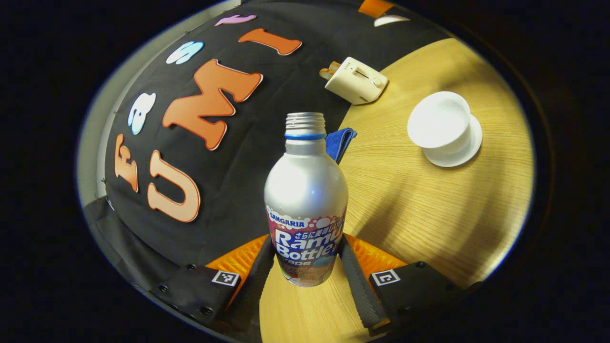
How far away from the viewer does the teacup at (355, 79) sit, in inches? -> In this image, the depth of the teacup at (355, 79) is roughly 15.9 inches.
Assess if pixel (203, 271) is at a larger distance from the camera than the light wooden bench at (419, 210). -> no
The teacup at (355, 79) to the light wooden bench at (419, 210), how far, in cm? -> The teacup at (355, 79) and the light wooden bench at (419, 210) sit about 48.9 centimeters from each other.
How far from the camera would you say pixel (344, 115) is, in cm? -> Looking through the camera, pixel (344, 115) is about 64.2 centimeters away.
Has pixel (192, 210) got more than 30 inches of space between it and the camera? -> no
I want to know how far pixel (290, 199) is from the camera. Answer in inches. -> Along the camera's viewing axis, pixel (290, 199) is 3.5 inches out.
